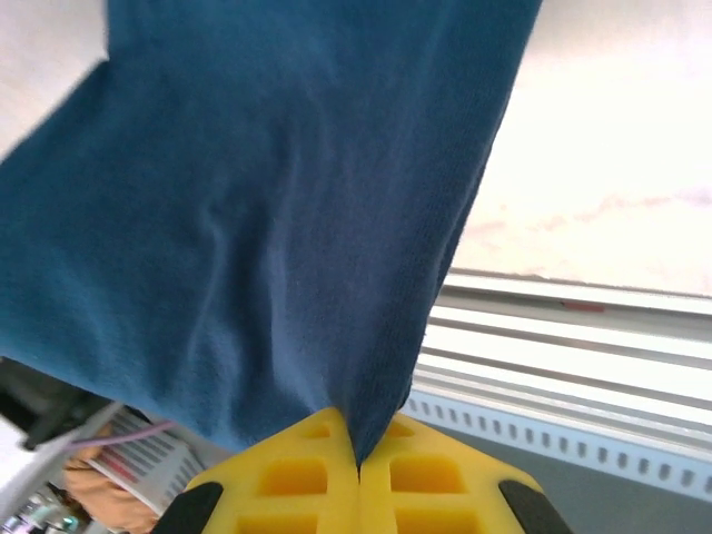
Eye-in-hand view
Input: Tell me the distance from the viewpoint to the point at (549, 482). Report lengths in millimetres. Number only.
Output: 326
Input: What's the distance from my viewpoint to the t-shirt seen at (279, 200) in millimetres? Number only.
Output: 183
Input: distance from camera to the point at (62, 393) in millimetres? Number only.
Output: 330
Input: Distance from camera: which is greater, the point at (274, 486) or the point at (53, 17)?
Output: point at (53, 17)
Input: the depth at the point at (599, 425) in millimetres? Number only.
Output: 262
Input: What's the as-the-crow-flies distance from the point at (183, 76) to the t-shirt seen at (279, 200) in millimetres? Number only.
Output: 80
Input: Is the point at (189, 72) less than 400 mm from the camera?
Output: yes
Input: How far from the camera would you say the point at (183, 76) is in millimetres? Number only.
Output: 201
